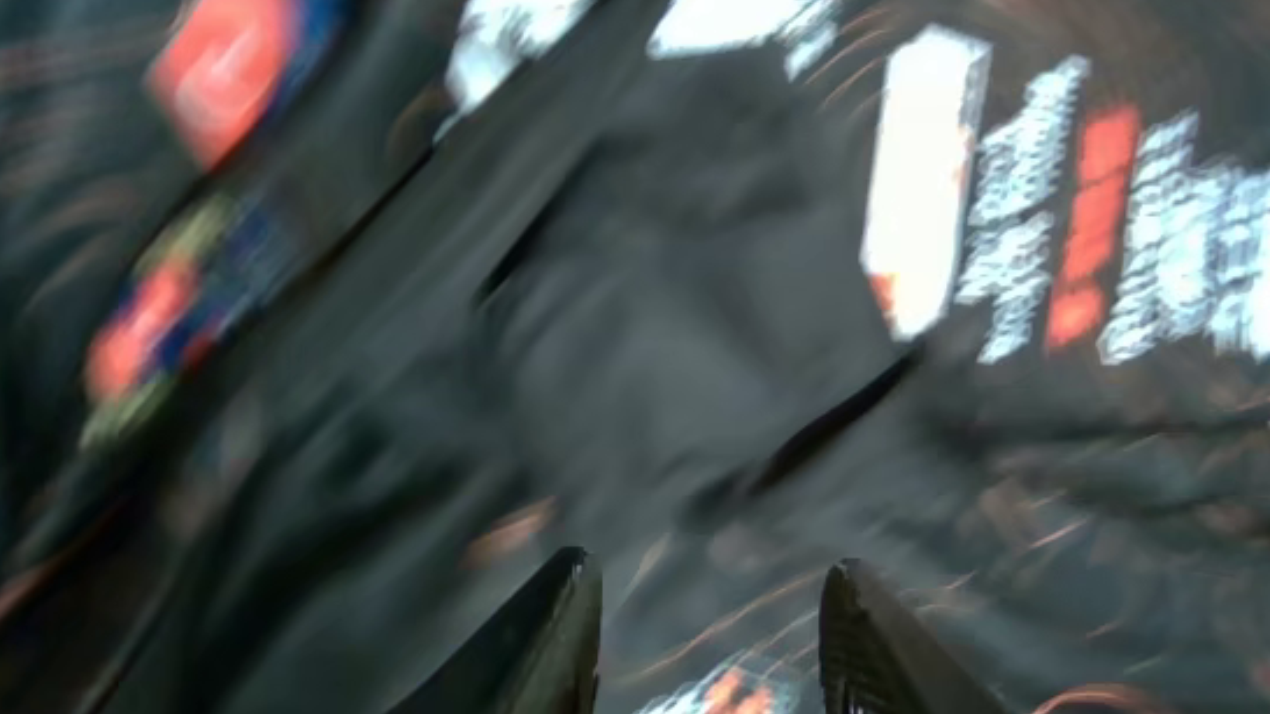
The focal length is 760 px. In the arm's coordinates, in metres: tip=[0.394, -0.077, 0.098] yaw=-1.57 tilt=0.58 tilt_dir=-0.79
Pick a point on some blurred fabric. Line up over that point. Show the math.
Blurred fabric: pixel (738, 250)
Where the gripper would land: (536, 428)
Gap right in the picture ≈ 0.055 m
Gap up in the picture ≈ 0.046 m
Picture right, in the arm's axes = (cos(yaw), sin(yaw)) = (cos(-1.57), sin(-1.57)) = (0.001, -1.000)
Picture up, in the arm's axes = (-sin(yaw), cos(yaw)) = (1.000, 0.001)
Move = gap right × picture right + gap up × picture up = 0.055 × (0.001, -1.000) + 0.046 × (1.000, 0.001) = (0.046, -0.055) m
Target = tip + move = (0.394, -0.077) + (0.046, -0.055) = (0.440, -0.132) m
Distance to move = √(0.046² + (-0.055)²) = 0.072 m
Lined up to begin with (within 0.02 m)? 0.072 ≥ 0.02, so no
